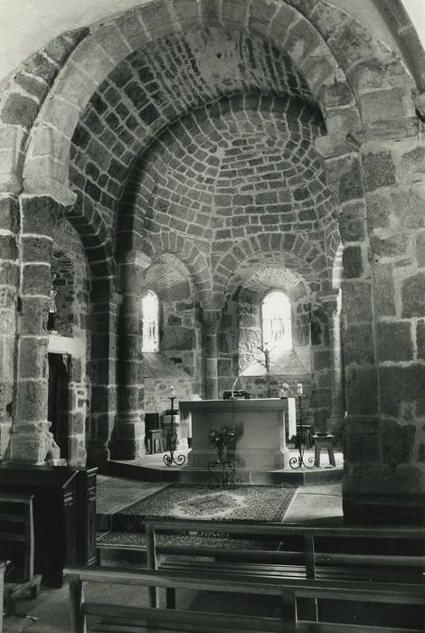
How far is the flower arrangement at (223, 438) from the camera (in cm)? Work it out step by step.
Opposite edges: (208, 436), (235, 436)
Actual size ≈ 34.9 cm
Size in pixels = 235 - 208 = 27 px
Focal length ≈ 530 px
Depth = focal length * actual size / size in pixels = 530 * 34.9 / 27 = 685.1 cm
